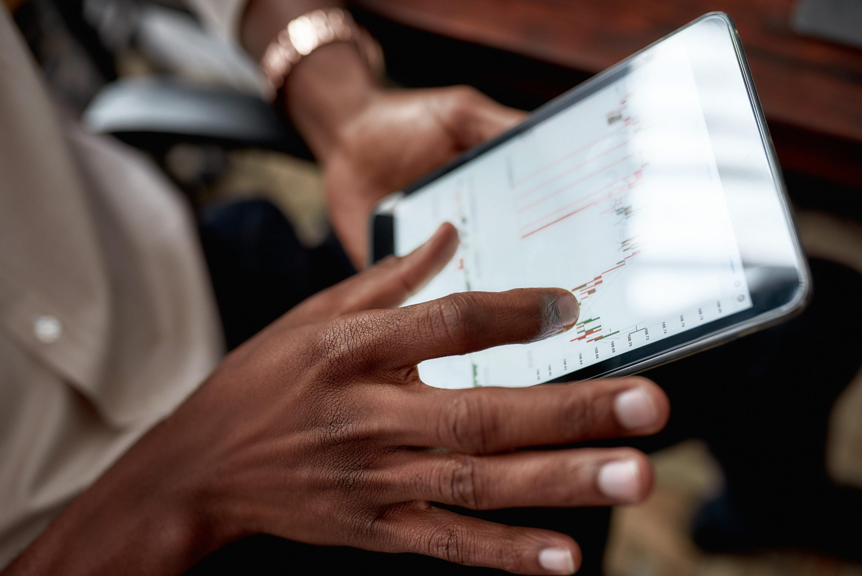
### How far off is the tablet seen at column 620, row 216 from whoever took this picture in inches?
10.9 inches

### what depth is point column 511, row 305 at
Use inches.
9.4 inches

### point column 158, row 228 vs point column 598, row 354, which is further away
point column 158, row 228

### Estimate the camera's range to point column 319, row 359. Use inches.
10.1 inches

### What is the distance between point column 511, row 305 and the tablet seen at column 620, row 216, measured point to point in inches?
3.0 inches

